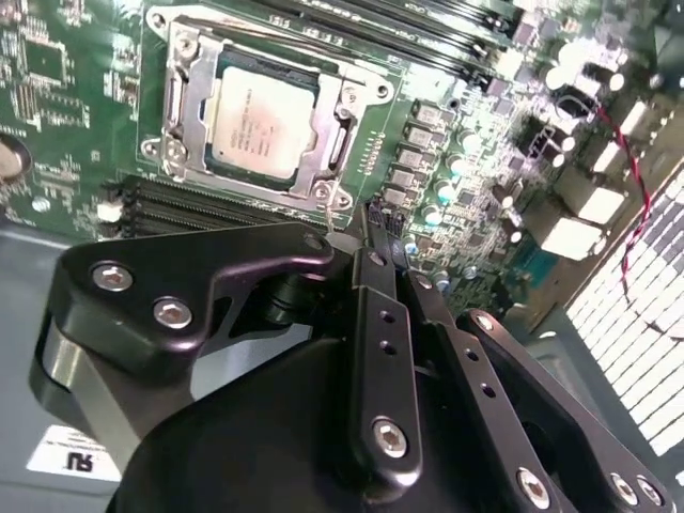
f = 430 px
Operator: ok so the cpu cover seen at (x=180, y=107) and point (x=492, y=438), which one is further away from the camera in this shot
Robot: The cpu cover seen at (x=180, y=107)
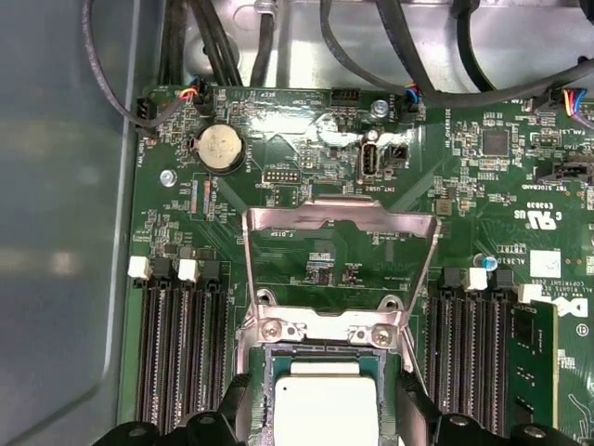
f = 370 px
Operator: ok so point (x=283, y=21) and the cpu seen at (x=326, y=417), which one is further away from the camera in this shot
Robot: Point (x=283, y=21)
